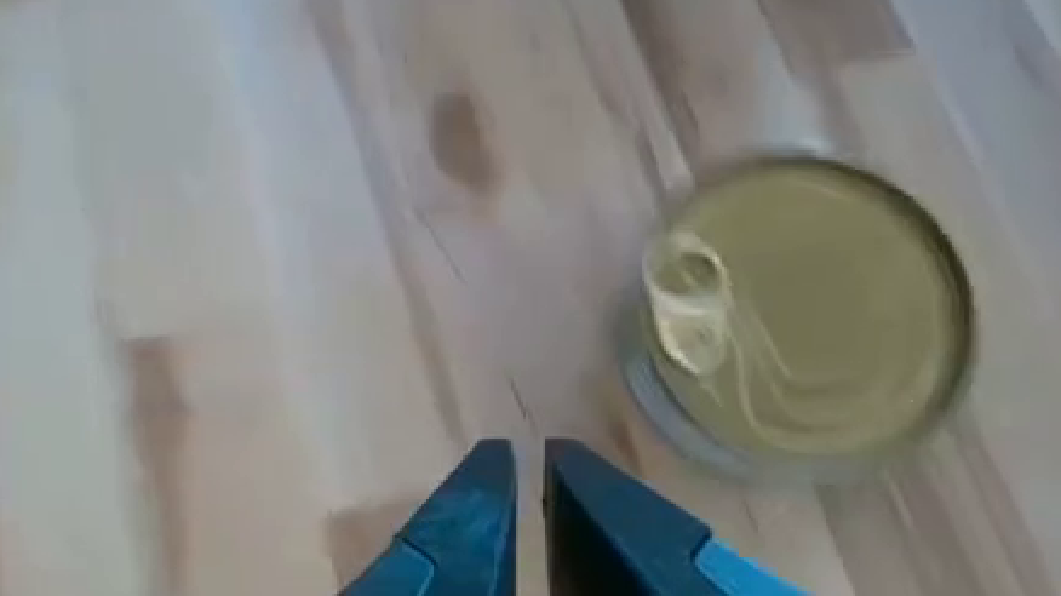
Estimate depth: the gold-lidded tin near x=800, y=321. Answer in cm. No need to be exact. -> about 23 centimeters
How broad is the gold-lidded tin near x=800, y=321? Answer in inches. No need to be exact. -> about 4 inches
